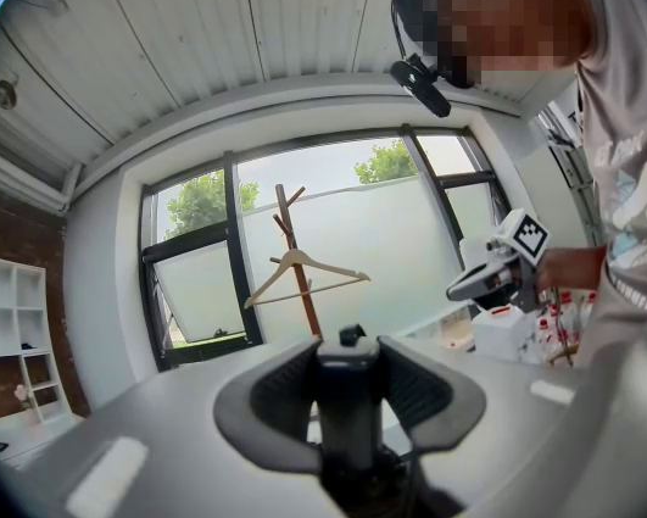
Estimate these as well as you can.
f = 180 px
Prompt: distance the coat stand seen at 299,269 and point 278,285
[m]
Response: 0.78

